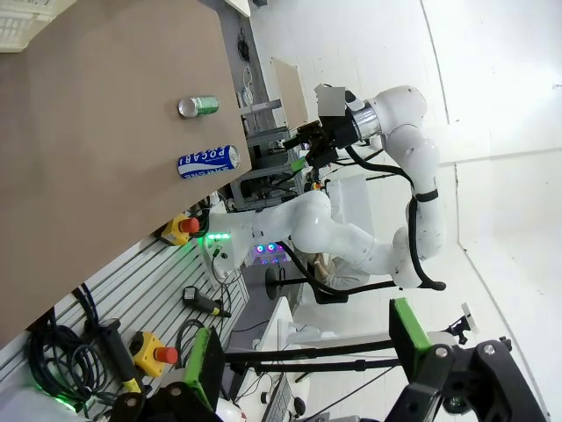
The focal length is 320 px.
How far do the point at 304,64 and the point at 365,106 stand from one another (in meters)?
4.066

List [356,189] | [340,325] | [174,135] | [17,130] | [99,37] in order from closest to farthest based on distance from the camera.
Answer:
[17,130], [99,37], [174,135], [356,189], [340,325]

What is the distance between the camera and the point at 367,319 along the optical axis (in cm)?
330.3

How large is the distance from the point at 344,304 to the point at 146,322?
334.3 centimetres

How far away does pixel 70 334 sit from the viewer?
45.7 centimetres

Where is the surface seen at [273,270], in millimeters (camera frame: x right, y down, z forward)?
(-100, 626, 3644)

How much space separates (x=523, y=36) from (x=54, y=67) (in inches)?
196.36

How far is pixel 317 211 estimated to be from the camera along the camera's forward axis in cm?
88.1

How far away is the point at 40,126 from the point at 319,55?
442.2 cm

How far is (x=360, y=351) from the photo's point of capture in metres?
0.599

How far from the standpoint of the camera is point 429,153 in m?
0.637

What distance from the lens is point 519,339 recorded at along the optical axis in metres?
2.105

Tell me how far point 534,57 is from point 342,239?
177.22 inches

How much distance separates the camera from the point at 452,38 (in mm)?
3357

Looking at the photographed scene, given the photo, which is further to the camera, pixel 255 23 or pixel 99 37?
pixel 255 23

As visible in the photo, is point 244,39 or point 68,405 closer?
point 68,405

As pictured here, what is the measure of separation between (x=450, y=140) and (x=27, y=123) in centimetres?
455.8

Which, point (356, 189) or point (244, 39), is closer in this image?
point (356, 189)

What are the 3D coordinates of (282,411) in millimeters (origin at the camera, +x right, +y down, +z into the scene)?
(0, 762, 1085)

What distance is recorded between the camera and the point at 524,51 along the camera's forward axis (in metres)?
2.987

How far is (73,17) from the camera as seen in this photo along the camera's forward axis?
1.215 ft

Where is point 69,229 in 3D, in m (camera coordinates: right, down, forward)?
(-0.300, 0.018, 0.379)

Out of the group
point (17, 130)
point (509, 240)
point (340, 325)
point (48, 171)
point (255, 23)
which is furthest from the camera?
point (255, 23)
